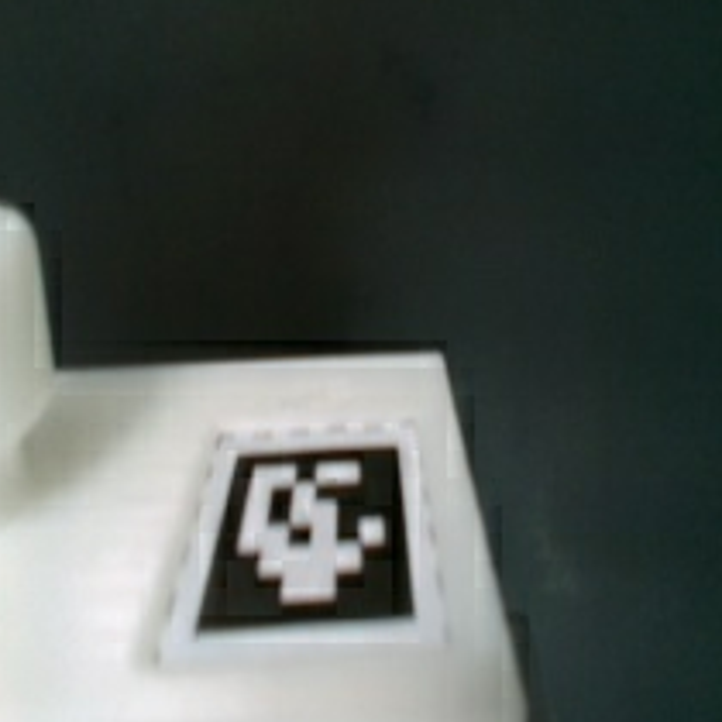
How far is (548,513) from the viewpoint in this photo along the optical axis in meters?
0.14

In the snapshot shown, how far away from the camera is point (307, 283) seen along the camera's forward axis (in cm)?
12.6

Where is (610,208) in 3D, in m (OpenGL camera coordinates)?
(0.058, 0.020, -0.126)

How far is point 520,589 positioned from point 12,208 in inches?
5.24

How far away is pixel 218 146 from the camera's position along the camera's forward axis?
119mm

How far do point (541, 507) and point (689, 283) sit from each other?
47 mm

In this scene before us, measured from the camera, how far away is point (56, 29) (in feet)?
0.37

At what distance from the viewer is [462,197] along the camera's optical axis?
0.12 metres

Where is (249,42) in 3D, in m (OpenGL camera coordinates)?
(-0.024, 0.038, -0.115)

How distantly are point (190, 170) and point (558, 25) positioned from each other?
8.2 cm

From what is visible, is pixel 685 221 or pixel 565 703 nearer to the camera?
pixel 685 221

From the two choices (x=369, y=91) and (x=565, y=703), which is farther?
(x=565, y=703)

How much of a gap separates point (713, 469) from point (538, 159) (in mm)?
69

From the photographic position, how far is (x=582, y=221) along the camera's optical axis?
126 mm

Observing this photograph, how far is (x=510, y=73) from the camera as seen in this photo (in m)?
0.12

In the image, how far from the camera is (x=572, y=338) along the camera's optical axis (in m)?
0.13

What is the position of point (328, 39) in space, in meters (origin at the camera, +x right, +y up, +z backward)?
(-0.007, 0.039, -0.116)

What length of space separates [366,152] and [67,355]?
0.07m

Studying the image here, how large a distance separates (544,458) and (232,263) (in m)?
0.08

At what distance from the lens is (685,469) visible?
0.461 ft
